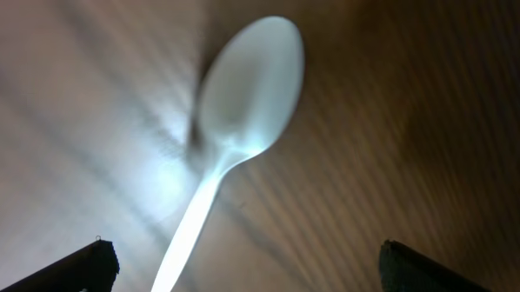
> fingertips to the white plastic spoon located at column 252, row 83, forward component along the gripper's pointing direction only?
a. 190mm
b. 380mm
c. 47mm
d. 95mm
c.
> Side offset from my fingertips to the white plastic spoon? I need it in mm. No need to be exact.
Right by 4mm
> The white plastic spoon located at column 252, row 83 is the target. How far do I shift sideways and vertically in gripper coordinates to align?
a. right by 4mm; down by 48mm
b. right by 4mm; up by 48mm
b.
